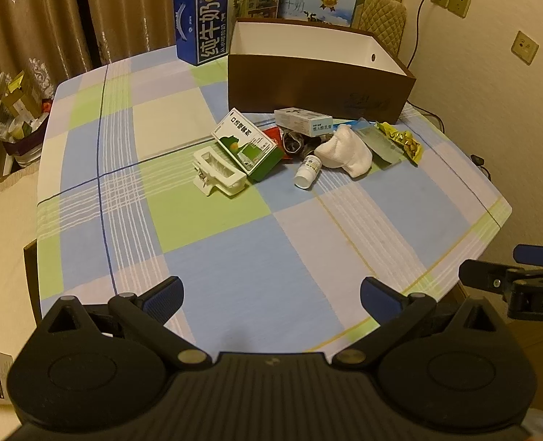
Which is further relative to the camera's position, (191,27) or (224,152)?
(191,27)

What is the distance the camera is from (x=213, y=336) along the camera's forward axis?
262 mm

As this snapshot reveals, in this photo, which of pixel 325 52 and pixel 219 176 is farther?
pixel 325 52

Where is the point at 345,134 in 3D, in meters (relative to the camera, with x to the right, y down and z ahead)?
(0.107, -0.125, 0.372)

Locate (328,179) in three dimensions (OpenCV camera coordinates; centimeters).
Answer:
(8.5, -6.1, 39.5)

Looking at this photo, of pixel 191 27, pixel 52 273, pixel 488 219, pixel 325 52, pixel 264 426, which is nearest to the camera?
pixel 264 426

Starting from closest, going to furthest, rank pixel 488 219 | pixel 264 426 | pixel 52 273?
pixel 264 426
pixel 52 273
pixel 488 219

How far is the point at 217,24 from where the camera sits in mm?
504

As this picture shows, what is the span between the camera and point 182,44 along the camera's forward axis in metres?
0.537

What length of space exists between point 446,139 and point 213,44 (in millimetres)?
589

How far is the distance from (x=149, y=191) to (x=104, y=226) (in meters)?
0.082

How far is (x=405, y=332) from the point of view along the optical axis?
0.227ft

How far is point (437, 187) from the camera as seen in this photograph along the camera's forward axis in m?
0.408

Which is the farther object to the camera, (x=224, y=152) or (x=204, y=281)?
(x=224, y=152)

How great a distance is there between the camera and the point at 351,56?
587 mm

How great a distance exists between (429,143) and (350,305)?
39.6 centimetres

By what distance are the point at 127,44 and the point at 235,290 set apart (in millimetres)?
1632

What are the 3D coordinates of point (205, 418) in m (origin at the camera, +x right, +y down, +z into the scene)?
(-0.013, 0.038, 0.041)

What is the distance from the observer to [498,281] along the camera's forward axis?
0.129m

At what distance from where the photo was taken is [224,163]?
0.362 meters

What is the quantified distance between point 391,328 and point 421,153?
0.483 metres

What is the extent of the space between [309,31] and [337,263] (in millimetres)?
546

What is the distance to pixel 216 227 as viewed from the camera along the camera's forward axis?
33.6 cm
